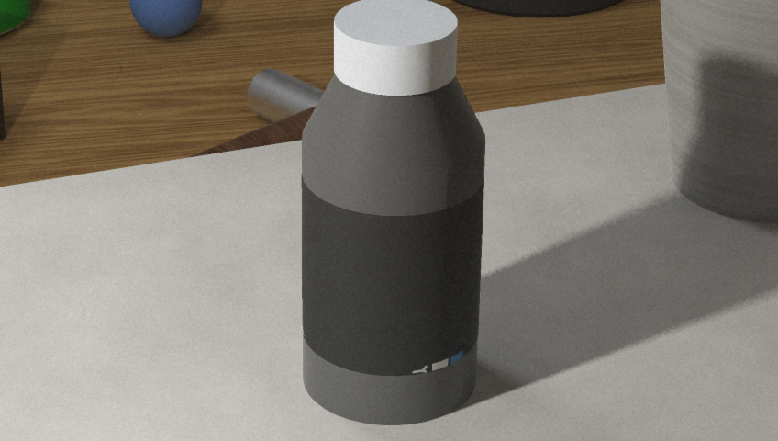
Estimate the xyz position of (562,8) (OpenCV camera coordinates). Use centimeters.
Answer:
(10.6, -12.8, 136.0)

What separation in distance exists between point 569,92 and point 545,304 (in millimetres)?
655

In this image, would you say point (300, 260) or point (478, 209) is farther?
point (300, 260)

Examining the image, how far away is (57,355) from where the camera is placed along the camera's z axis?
599 mm

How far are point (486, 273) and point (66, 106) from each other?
2.114 ft

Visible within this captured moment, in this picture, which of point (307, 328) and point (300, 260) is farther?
point (300, 260)

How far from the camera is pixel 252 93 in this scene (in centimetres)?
122.4

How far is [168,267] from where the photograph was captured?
0.641 m

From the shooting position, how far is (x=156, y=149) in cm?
120.1

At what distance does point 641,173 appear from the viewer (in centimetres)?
69.8

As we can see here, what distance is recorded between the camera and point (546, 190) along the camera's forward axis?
68.7 cm

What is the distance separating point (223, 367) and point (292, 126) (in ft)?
1.915

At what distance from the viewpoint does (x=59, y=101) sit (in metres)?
1.251

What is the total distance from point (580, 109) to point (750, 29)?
0.367 feet

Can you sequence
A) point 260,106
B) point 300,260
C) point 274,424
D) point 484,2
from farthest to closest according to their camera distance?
1. point 484,2
2. point 260,106
3. point 300,260
4. point 274,424

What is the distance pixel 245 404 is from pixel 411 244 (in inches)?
2.67

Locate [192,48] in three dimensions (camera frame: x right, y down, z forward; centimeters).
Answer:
(-11.6, -10.1, 131.8)

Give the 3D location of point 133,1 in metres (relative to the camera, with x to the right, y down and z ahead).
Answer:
(-0.150, -0.128, 1.314)

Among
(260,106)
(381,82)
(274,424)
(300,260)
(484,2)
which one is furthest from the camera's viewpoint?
(484,2)

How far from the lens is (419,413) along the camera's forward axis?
22.51 inches

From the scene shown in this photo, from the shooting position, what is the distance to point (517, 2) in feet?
4.453

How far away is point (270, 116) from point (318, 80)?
70mm
